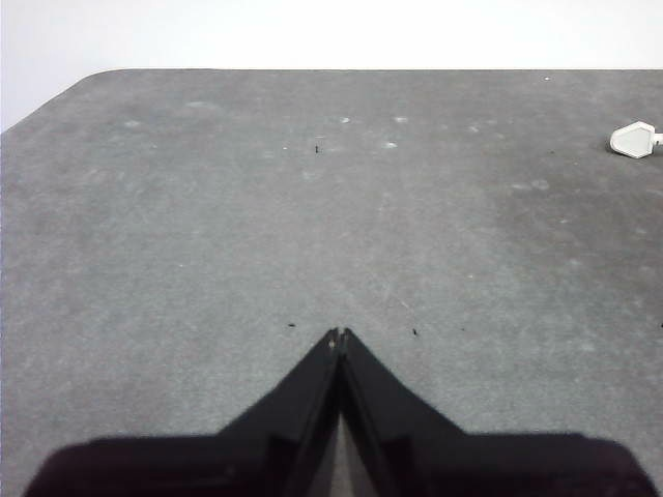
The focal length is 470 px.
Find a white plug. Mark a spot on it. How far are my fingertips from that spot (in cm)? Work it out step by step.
Where the fingertips would meet: at (339, 344), depth: about 13.3 cm
White plug: at (634, 140), depth: about 44.8 cm
Forward = object depth - fingertip depth = 44.8 - 13.3 = 31.5 cm
Right of the fingertips: about 28.0 cm
Down from the fingertips: about -13.0 cm
Straight-line distance = sqrt(forward^2 + right^2 + down^2) = sqrt(31.5^2 + 28.0^2 + (-13.0)^2) = 44.1 cm
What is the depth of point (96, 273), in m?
0.314
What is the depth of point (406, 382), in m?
0.242
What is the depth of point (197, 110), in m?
0.557
